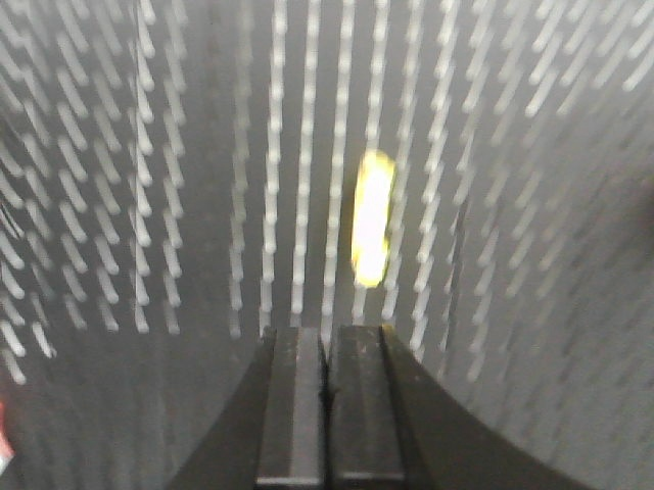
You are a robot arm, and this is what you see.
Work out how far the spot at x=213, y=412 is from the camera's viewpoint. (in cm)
27.3 cm.
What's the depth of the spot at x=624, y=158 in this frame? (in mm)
258 mm.
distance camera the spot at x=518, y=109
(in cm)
25.4 cm.
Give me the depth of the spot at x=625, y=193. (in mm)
261 mm.
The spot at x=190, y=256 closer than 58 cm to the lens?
Yes.
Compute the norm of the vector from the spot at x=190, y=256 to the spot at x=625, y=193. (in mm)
225 mm.
